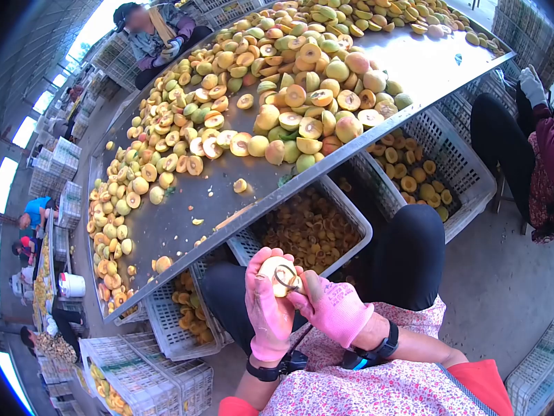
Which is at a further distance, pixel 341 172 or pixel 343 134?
pixel 341 172

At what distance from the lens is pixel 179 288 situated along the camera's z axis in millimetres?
903

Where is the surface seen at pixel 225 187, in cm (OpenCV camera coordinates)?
(-13.5, -5.3, 55.0)

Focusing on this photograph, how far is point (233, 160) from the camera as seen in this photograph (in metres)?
0.594

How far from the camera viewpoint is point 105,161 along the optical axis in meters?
0.954

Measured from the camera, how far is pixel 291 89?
1.590 ft

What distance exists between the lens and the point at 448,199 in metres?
0.649

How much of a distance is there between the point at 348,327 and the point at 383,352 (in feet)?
0.254

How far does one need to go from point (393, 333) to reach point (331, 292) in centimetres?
12.5

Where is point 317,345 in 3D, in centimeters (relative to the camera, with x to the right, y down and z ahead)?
(7.5, 26.2, 33.9)

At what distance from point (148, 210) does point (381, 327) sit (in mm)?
754

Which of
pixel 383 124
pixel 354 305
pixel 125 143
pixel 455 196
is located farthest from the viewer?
pixel 125 143

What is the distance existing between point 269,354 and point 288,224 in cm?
59.5

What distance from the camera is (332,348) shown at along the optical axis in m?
0.320

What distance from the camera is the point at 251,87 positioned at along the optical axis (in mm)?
630

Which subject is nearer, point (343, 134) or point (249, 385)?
point (249, 385)

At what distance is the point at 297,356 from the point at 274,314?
0.369ft

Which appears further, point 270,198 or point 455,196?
point 455,196

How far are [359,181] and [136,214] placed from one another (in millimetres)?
875

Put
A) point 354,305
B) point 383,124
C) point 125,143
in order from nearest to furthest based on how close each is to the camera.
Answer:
1. point 354,305
2. point 383,124
3. point 125,143

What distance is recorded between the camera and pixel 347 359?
261mm

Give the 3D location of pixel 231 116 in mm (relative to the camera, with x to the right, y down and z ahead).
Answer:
(-153, -303, 651)

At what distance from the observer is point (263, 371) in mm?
280
